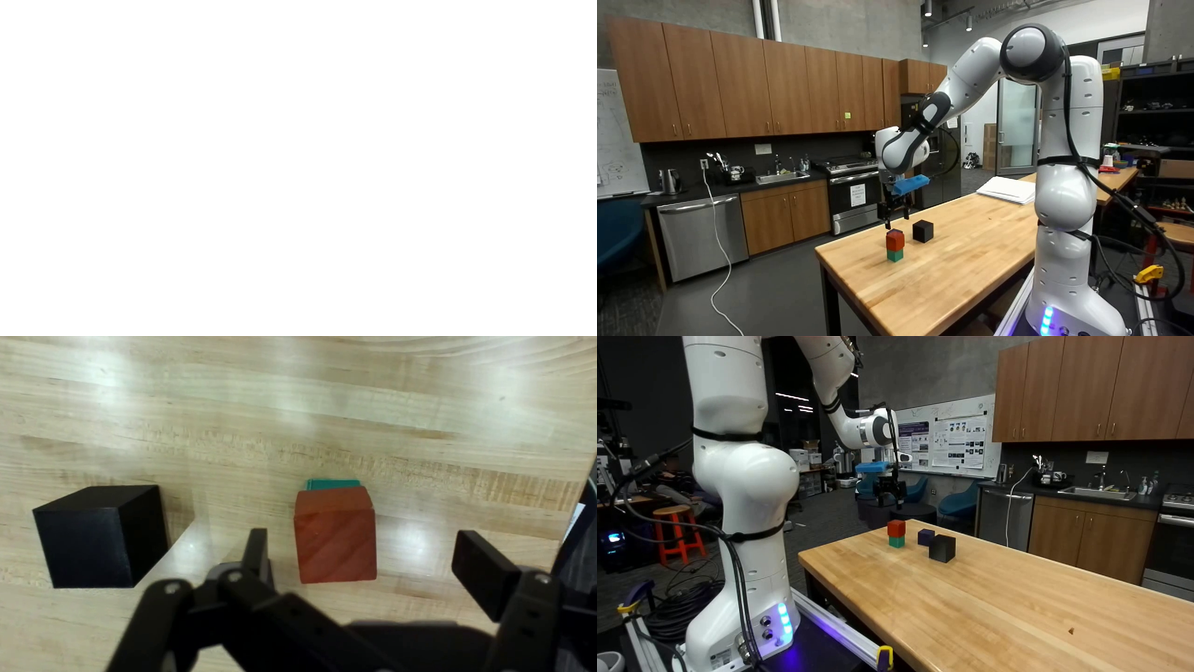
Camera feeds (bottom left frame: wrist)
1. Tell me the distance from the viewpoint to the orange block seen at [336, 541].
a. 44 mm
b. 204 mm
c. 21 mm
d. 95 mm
b. 204 mm
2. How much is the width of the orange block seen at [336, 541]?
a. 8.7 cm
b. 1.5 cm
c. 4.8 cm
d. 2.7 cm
c. 4.8 cm
